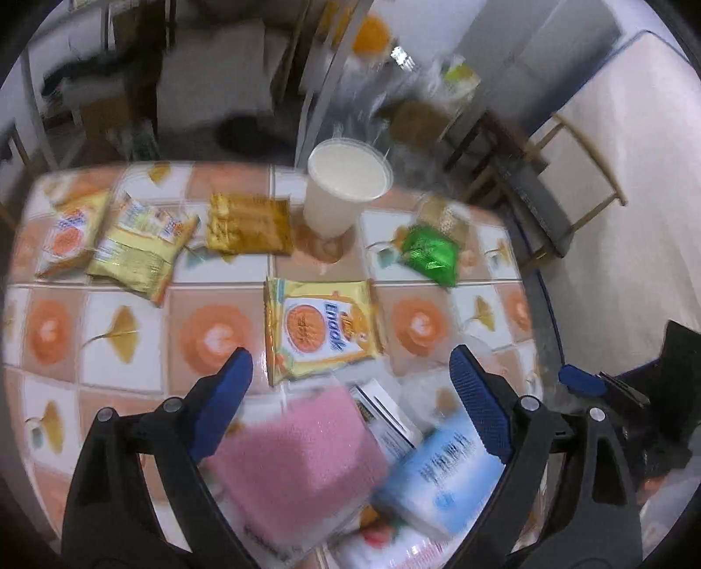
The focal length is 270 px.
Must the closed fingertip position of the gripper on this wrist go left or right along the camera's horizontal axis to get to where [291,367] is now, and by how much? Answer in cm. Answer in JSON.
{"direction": "left", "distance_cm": 4.9}

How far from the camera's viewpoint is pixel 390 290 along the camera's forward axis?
0.28m

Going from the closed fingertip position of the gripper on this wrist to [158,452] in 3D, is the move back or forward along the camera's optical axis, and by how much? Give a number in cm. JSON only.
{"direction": "back", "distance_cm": 8.6}

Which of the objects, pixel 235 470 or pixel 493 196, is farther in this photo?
pixel 493 196

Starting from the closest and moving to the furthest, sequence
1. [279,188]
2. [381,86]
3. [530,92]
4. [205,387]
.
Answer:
1. [205,387]
2. [279,188]
3. [381,86]
4. [530,92]

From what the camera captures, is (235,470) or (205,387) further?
(235,470)

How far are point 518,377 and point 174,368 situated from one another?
382 millimetres

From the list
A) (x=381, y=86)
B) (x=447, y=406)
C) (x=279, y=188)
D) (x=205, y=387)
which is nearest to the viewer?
(x=205, y=387)

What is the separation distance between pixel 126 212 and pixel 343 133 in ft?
3.02

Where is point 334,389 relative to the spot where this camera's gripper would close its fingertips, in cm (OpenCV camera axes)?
(-1.1, 3.6, 3.3)

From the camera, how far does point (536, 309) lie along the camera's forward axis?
111.9 centimetres

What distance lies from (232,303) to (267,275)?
4.2cm

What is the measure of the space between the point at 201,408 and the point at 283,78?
1390 mm

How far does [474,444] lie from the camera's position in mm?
175

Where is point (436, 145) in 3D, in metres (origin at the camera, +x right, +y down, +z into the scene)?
(0.505, -0.811, 1.424)

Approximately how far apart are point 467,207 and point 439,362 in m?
0.27

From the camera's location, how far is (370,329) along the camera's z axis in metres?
0.25

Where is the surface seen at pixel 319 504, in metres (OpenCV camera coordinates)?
(-0.020, 0.137, 0.120)

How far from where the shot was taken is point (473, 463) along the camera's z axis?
0.16 metres

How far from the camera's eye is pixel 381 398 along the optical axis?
21.7 centimetres

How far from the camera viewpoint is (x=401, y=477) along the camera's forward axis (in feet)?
0.49

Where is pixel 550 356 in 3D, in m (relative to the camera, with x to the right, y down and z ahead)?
(0.971, 0.378, 1.020)

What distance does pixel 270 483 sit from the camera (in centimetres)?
11.8

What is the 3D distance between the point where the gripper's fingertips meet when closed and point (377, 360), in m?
0.12

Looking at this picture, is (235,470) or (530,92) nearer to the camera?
(235,470)

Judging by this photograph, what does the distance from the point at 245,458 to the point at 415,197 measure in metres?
0.36

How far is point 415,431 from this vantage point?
0.22 m
